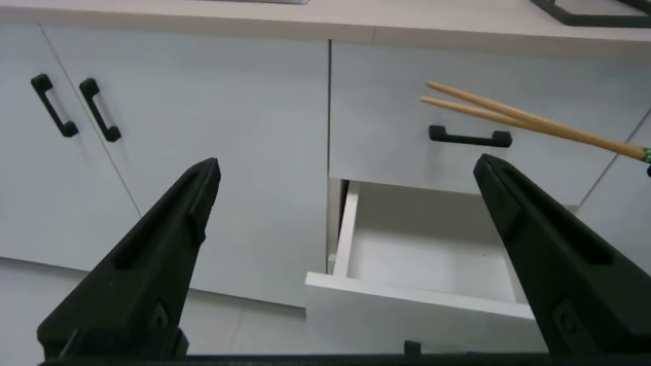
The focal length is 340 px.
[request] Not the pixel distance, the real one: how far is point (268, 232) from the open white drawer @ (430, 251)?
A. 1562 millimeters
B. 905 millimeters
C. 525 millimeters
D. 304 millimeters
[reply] D.
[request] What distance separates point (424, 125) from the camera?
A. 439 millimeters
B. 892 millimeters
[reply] A.
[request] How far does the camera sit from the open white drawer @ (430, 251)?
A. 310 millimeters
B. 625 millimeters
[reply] B.
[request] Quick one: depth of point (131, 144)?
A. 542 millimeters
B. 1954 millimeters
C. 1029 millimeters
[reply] A.
